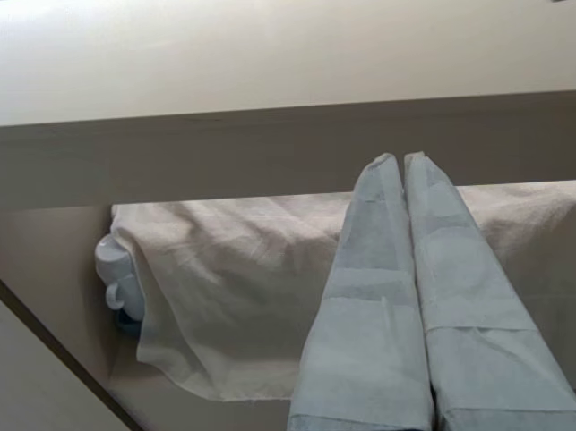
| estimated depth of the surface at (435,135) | 45 centimeters |
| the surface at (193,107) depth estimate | 46 centimeters |
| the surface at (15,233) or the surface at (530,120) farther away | The surface at (15,233) |
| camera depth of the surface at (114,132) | 48 centimeters |
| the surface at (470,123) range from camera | 43 centimeters |
